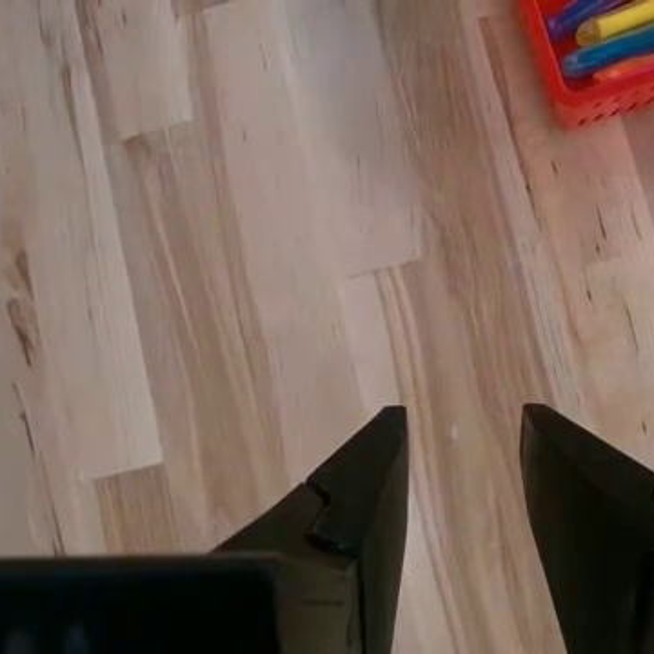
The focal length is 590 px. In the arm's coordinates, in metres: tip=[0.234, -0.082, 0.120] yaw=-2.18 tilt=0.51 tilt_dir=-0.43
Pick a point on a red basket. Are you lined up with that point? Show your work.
Red basket: pixel (582, 99)
Where the gripper would land: (474, 421)
Error right in the picture ≈ 0.037 m
Error up in the picture ≈ 0.108 m
Picture right, in the arm's axes = (cos(yaw), sin(yaw)) = (cos(-2.18), sin(-2.18)) = (-0.572, -0.820)
Picture up, in the arm's axes = (-sin(yaw), cos(yaw)) = (0.820, -0.572)
Move = error right × picture right + error up × picture up = 0.037 × (-0.572, -0.820) + 0.108 × (0.820, -0.572) = (0.067, -0.092) m
New position = tip + move = (0.234, -0.082) + (0.067, -0.092) = (0.301, -0.174) m
Length of the move = √(0.067² + (-0.092)²) = 0.114 m
Lined up (within 0.02 m)? 0.114 ≥ 0.02, so no
